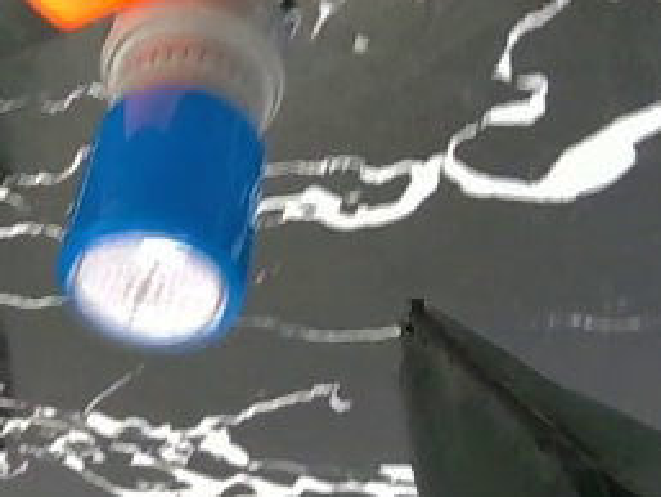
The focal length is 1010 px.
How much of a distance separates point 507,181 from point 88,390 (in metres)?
0.135

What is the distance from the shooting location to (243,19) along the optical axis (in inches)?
6.57

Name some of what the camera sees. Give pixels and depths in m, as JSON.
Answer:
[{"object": "blue-capped bottle", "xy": [160, 209], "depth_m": 0.135}]

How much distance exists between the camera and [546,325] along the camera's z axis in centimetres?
24.6

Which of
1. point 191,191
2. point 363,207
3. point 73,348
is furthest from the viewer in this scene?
point 73,348

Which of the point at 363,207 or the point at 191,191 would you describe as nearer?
the point at 191,191

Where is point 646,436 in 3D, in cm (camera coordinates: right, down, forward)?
(2.9, 1.7, 9.9)

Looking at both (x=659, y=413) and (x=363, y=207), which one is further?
(x=659, y=413)

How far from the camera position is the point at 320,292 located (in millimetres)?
241

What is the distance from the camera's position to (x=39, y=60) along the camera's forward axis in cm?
19.1

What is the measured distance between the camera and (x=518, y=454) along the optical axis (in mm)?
101

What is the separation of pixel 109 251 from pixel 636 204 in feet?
0.398

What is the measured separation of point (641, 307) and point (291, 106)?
96mm

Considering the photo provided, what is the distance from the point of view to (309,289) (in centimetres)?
24.1

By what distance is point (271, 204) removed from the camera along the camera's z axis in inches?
8.65

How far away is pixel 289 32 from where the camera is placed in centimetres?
18.4

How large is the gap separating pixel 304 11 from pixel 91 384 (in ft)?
0.460

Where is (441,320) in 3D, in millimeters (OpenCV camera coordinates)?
(14, 9, 135)
